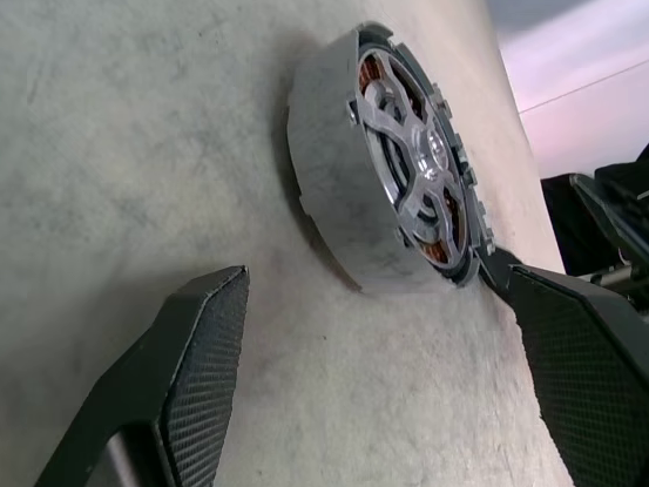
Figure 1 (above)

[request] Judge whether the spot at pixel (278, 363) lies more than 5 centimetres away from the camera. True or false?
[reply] True.
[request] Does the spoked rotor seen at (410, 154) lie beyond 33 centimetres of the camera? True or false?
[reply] False.
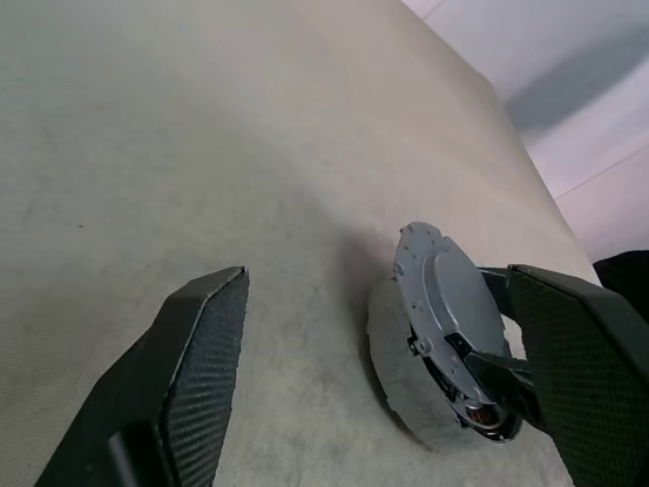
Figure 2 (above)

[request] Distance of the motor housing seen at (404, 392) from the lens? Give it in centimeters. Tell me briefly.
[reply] About 17.6 centimetres.
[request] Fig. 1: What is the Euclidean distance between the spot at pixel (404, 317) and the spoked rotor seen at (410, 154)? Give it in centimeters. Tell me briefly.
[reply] Approximately 5.7 centimetres.
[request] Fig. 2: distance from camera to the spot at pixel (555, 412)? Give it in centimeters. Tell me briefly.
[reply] 8.3 centimetres, roughly.
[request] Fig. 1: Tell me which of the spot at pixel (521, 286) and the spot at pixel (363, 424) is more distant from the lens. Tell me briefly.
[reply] Looks like the spot at pixel (363, 424).
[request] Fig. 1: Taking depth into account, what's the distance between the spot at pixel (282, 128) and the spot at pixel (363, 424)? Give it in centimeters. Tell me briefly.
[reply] 8.4 centimetres or so.
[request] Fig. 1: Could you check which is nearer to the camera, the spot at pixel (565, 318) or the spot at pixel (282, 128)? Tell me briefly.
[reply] The spot at pixel (565, 318), by the look of it.
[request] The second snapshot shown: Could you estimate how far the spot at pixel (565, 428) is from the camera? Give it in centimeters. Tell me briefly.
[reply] 7.9 centimetres, roughly.
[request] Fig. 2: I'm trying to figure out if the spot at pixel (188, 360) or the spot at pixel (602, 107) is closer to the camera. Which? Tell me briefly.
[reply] The closer one is the spot at pixel (188, 360).
